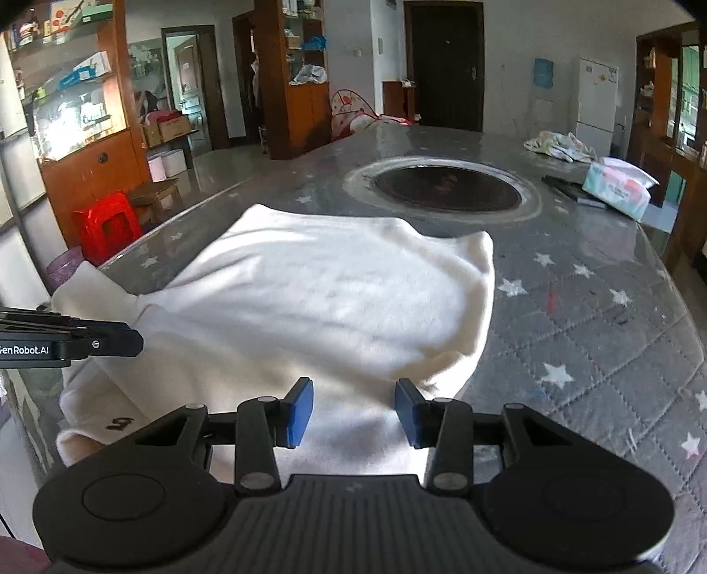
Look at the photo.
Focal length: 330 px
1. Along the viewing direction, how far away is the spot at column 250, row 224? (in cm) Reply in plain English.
Relative to the camera, the spot at column 250, row 224 sits at a depth of 35.8 cm.
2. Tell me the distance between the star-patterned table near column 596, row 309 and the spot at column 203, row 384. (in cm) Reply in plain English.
Between the star-patterned table near column 596, row 309 and the spot at column 203, row 384, the distance is 31.6 cm.
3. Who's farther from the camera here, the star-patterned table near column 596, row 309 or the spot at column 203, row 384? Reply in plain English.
From the camera's viewpoint, the farther of the star-patterned table near column 596, row 309 and the spot at column 203, row 384 is the star-patterned table near column 596, row 309.
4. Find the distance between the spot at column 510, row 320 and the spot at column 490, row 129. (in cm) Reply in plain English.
The distance separating the spot at column 510, row 320 and the spot at column 490, row 129 is roughly 443.8 cm.
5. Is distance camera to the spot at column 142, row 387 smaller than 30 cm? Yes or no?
Yes.
